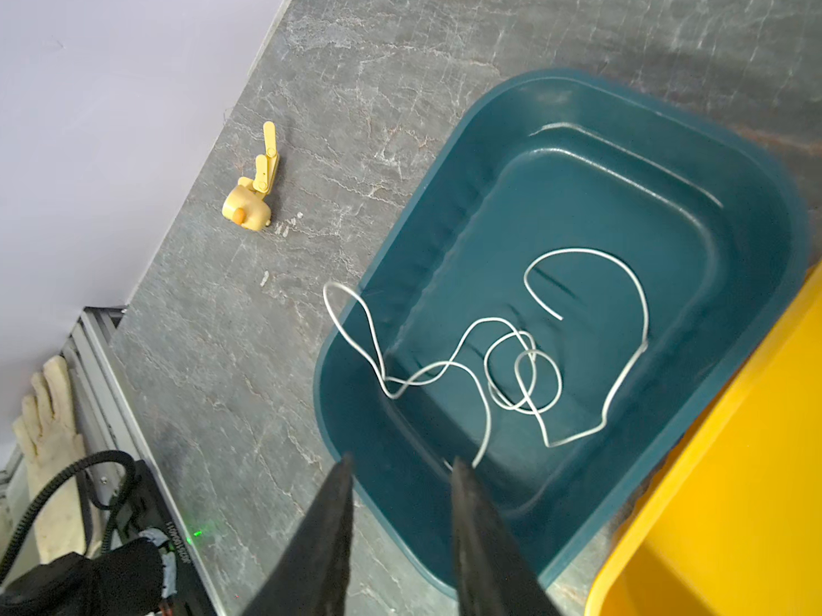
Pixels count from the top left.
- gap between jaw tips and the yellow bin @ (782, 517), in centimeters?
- 21.4 centimeters
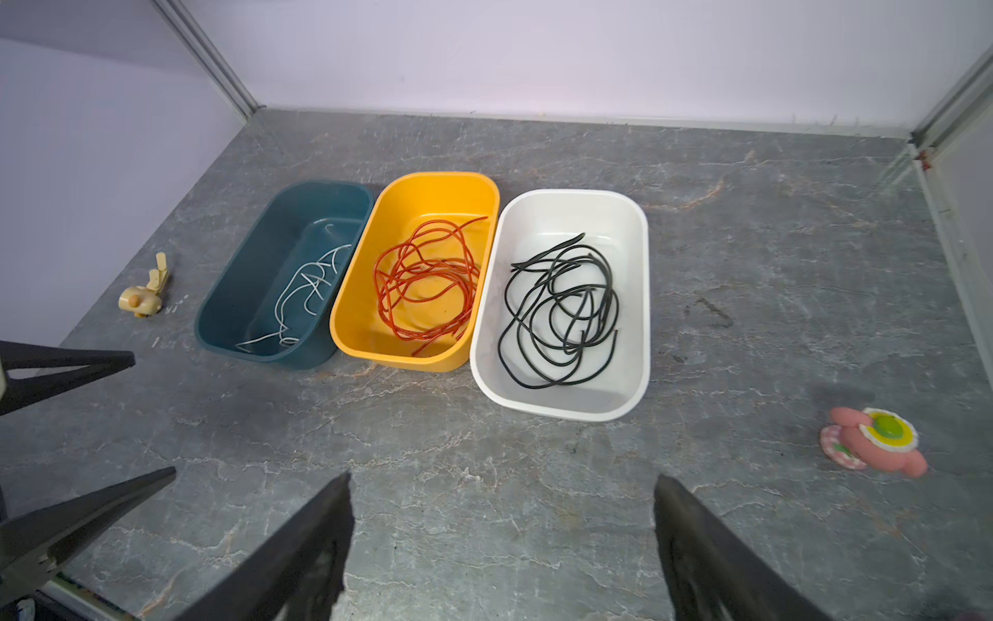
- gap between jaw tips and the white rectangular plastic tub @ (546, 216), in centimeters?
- 38.0 centimeters
